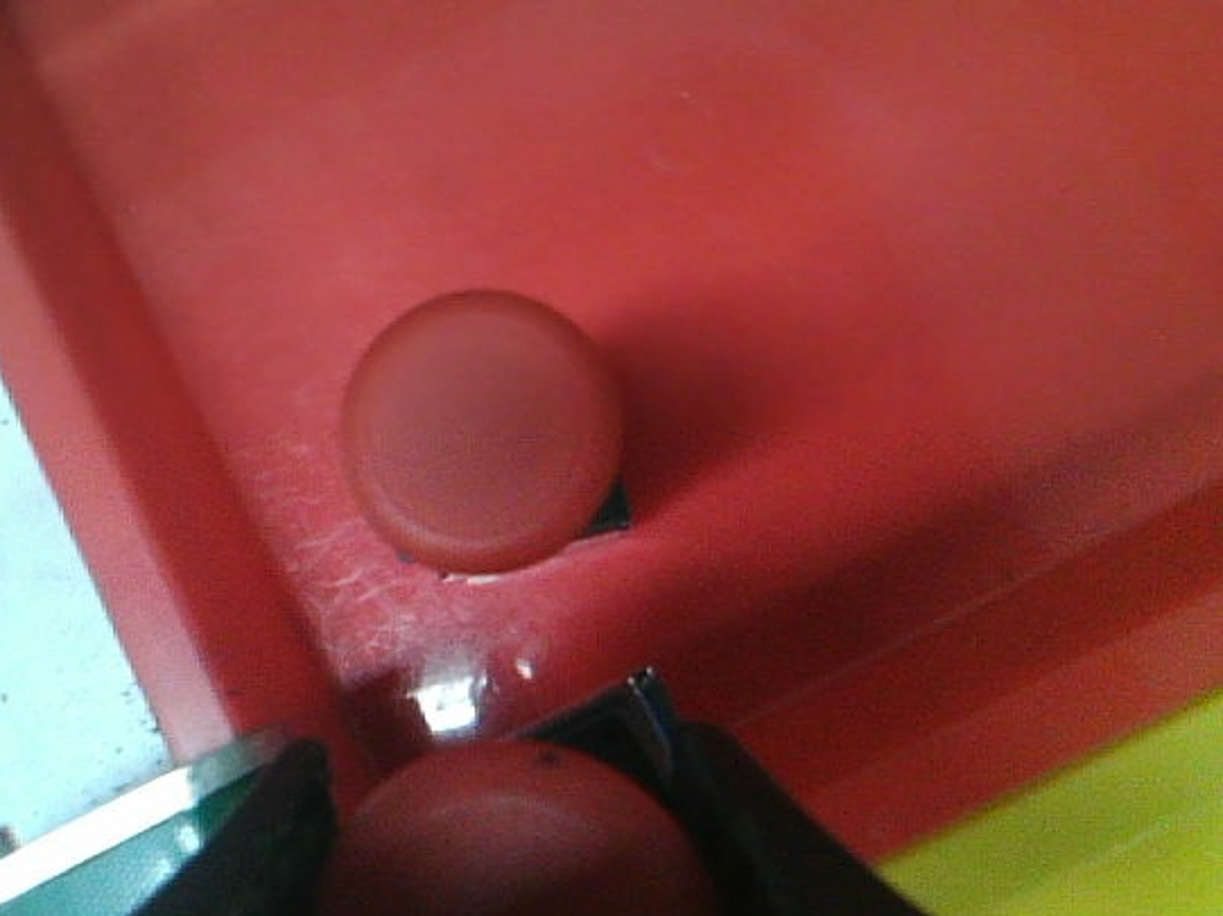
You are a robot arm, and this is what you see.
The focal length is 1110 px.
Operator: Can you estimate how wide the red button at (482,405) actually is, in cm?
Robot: 3.8 cm.
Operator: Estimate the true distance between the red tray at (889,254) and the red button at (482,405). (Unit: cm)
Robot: 11.5 cm.
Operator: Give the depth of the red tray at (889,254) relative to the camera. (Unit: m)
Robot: 0.224 m.
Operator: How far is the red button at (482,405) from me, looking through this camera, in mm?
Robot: 152 mm.
